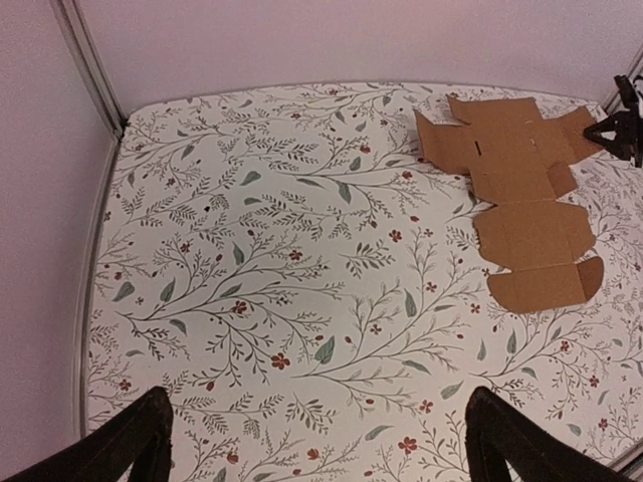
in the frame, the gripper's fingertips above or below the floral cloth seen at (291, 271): Below.
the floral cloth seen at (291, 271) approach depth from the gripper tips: 281 millimetres.
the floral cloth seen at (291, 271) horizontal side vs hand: Left.
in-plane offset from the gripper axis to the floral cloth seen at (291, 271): Left: 32 millimetres, down: 118 millimetres.
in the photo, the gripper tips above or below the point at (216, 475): Above.
